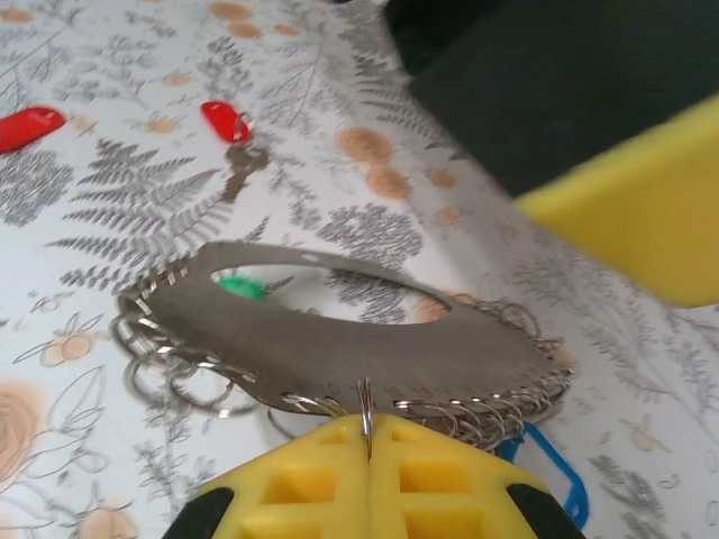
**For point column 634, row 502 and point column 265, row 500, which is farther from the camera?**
point column 634, row 502

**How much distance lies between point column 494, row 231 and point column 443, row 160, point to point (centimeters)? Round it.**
7 cm

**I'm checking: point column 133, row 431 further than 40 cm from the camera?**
no

